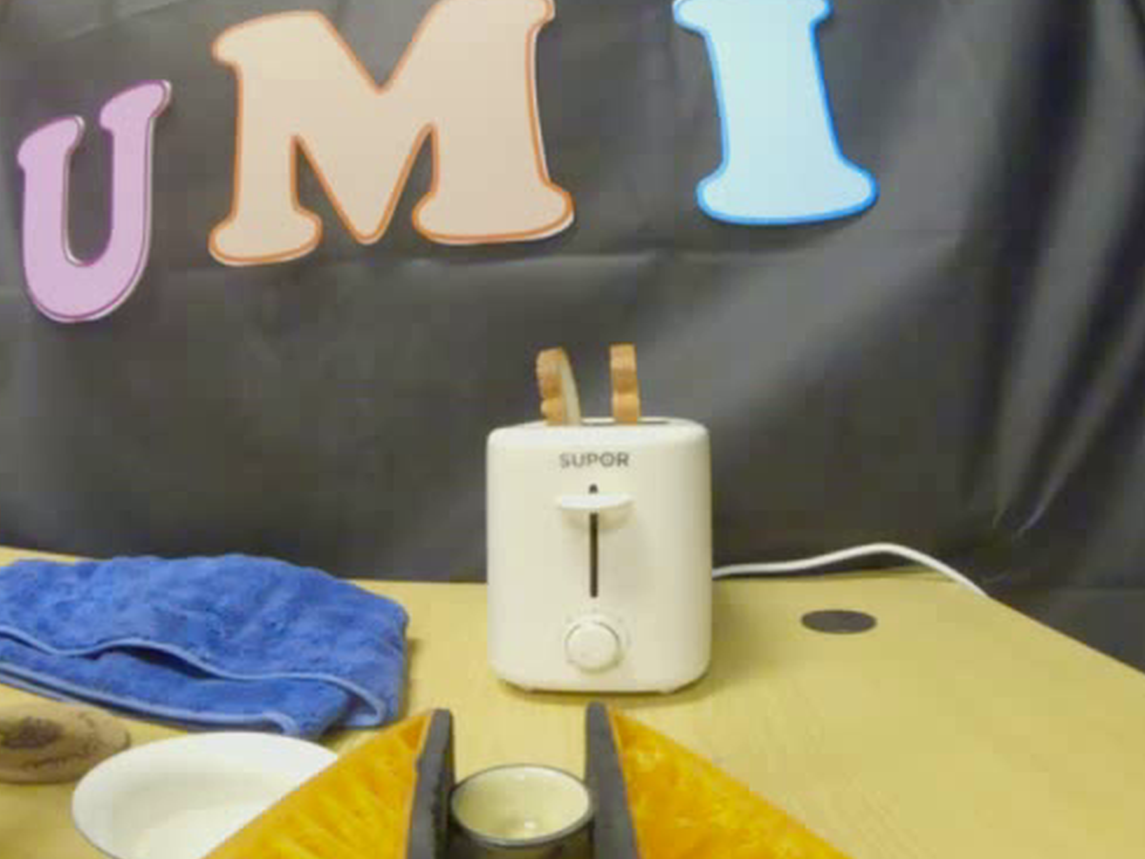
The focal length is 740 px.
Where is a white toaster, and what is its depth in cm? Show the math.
Location: (591, 483)
Opposite edges: (488, 555), (710, 555)
Span in the image = 710 - 488 = 222 px
Physical span ~ 12.8 cm
Depth = focal length * physical span / span in the image = 740 * 12.8 / 222 = 42.7 cm
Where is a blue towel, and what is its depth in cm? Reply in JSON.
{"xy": [207, 640], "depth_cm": 39.1}
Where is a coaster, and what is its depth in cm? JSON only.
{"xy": [29, 745], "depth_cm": 28.0}
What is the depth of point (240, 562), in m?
0.51
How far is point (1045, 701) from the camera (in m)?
0.33
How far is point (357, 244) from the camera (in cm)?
71.5
